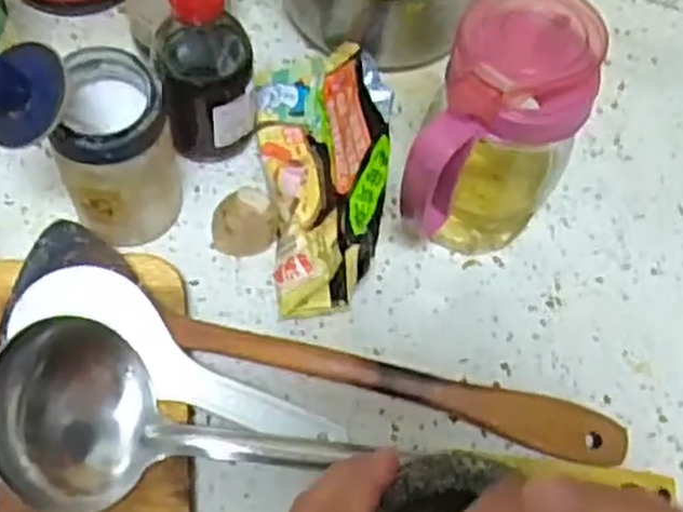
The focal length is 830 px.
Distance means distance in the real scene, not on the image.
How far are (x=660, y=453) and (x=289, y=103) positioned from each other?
12.32 inches

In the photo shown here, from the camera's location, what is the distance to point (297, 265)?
0.48 metres

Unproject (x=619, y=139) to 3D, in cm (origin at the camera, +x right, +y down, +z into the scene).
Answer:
(19.2, -8.0, 57.7)

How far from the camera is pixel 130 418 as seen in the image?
415mm

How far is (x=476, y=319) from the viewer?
1.663 feet

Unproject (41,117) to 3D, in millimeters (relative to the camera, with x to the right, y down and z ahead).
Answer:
(-139, -64, 379)

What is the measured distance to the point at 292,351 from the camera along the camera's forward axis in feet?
1.48

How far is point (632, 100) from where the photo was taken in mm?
593

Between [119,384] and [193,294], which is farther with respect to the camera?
[193,294]

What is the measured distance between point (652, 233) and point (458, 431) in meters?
0.19

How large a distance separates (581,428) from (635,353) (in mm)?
68

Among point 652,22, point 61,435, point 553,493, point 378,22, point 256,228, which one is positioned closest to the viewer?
point 553,493

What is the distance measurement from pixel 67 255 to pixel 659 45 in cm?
44.7

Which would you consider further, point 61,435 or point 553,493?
point 61,435

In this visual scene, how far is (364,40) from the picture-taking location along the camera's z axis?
0.56 meters

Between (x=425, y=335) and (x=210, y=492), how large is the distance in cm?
15.5

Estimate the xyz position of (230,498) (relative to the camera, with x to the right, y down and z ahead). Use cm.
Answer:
(-6.0, 13.1, 44.5)

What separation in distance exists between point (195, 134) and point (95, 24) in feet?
0.46

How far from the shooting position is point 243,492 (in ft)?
1.47

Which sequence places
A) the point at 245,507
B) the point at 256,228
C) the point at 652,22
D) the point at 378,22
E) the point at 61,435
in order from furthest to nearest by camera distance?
1. the point at 652,22
2. the point at 378,22
3. the point at 256,228
4. the point at 245,507
5. the point at 61,435

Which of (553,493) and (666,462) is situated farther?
(666,462)

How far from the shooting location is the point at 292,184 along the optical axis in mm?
506

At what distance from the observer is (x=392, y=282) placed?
1.679 feet
